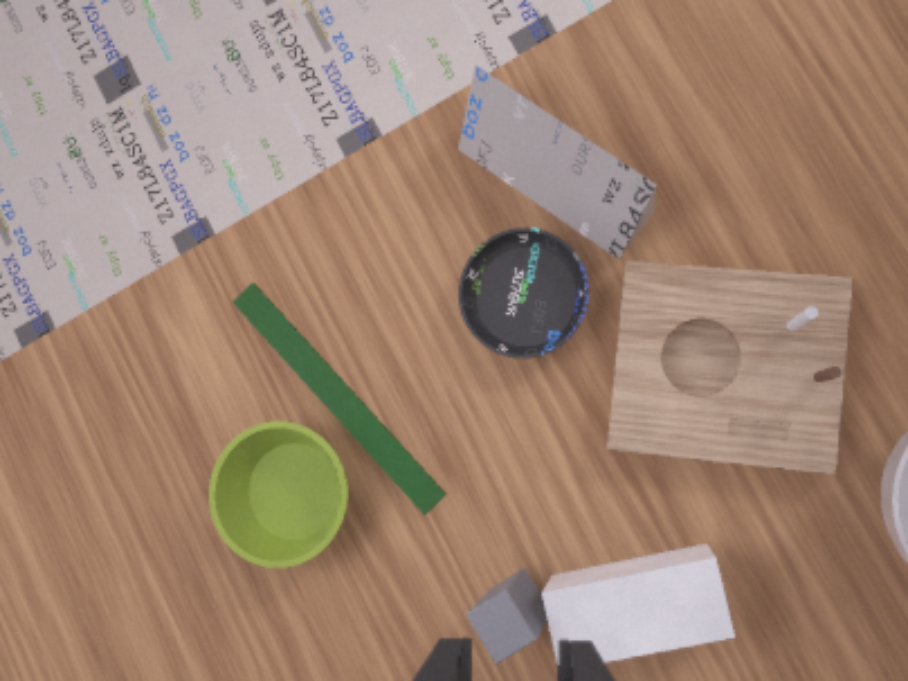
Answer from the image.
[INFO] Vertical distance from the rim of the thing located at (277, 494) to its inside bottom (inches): 0.9
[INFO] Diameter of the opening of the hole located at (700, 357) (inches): 1.7
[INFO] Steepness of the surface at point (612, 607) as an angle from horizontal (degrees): 0
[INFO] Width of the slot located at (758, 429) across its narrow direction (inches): 0.4
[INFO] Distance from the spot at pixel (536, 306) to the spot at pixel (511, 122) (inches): 4.0
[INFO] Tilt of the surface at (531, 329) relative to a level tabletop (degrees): 0
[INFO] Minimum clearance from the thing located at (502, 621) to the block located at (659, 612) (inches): 0.2
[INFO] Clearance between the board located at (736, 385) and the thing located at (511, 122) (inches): 0.2
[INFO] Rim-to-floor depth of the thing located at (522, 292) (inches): 0.5
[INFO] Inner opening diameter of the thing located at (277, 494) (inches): 3.0
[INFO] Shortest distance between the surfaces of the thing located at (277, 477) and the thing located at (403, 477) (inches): 0.6
